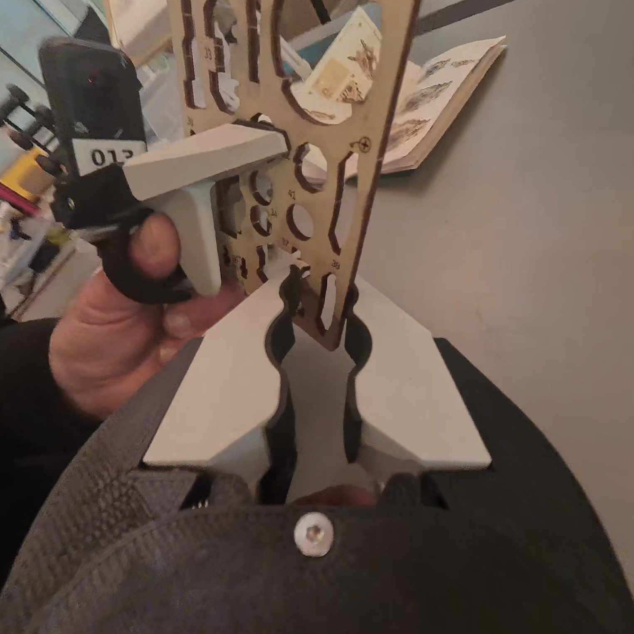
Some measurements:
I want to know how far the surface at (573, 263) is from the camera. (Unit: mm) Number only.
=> 171
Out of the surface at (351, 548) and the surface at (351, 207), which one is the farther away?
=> surface at (351, 207)
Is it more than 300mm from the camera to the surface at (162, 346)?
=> No.
